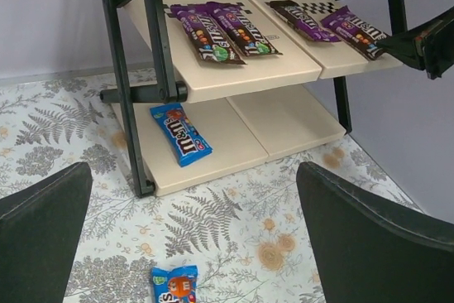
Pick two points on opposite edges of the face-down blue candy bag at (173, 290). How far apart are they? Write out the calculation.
Real size ≈ 5.2 cm
Edges: (154, 290), (194, 290)
Size in pixels = 194 − 154 = 40 px
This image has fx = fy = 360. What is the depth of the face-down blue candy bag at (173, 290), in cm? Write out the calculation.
Distance = focal length × real size / size in pixels = 360 × 5.2 / 40 = 46.8 cm
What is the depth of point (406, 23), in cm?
66.3
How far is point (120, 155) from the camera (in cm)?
60.7
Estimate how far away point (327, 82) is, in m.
0.89
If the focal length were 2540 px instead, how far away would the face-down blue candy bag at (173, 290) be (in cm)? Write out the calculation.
Distance = focal length × real size / size in pixels = 2540 × 5.2 / 40 = 330.2 cm
